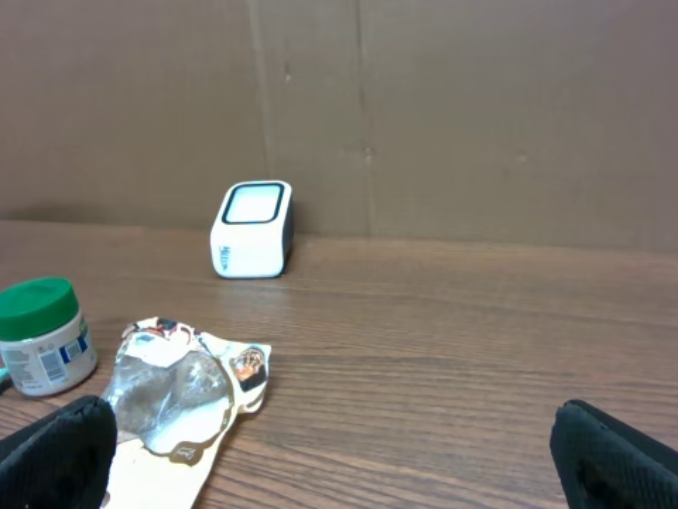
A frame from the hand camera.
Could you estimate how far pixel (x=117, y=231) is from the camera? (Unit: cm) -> 76.3 cm.
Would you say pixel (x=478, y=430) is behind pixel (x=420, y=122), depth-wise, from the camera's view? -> No
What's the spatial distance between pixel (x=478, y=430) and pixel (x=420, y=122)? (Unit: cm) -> It's about 38.2 cm.
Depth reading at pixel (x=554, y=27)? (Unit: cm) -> That's 48.9 cm.
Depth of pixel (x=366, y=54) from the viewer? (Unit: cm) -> I'd estimate 55.8 cm.
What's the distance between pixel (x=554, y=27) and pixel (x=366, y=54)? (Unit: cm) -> About 21.0 cm, straight-line.
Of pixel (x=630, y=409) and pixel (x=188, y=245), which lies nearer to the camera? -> Pixel (x=630, y=409) is nearer the lens.
